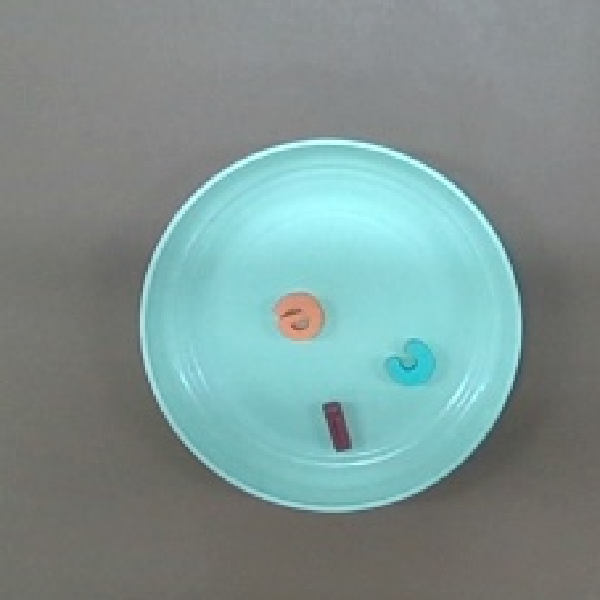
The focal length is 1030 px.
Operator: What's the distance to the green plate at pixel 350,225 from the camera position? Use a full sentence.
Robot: The z-distance from the camera to the green plate at pixel 350,225 is 21.3 inches.
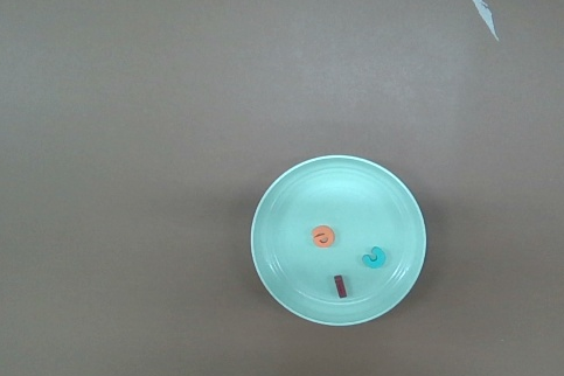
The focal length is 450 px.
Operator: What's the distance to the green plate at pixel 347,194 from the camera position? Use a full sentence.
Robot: The z-distance from the camera to the green plate at pixel 347,194 is 20.5 inches.
